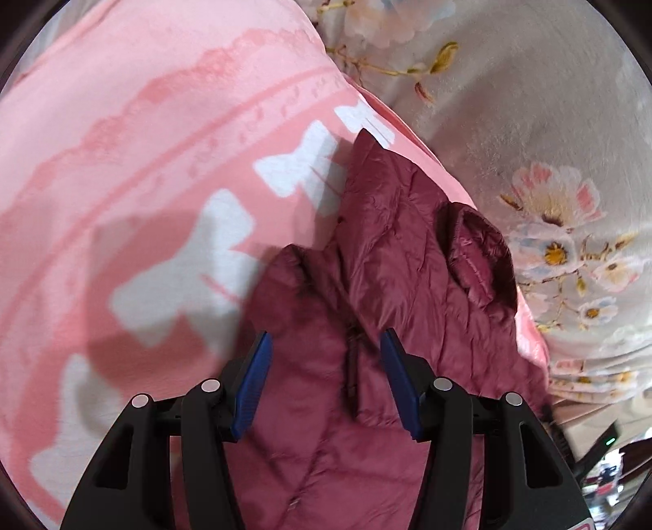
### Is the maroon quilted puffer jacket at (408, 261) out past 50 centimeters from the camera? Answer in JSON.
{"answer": false}

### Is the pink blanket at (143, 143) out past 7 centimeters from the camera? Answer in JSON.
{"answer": true}

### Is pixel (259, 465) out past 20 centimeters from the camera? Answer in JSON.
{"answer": false}

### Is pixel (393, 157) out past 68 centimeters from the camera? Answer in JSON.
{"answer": false}

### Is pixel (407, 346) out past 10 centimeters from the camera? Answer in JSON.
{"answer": true}

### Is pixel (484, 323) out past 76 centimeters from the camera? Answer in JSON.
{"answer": false}

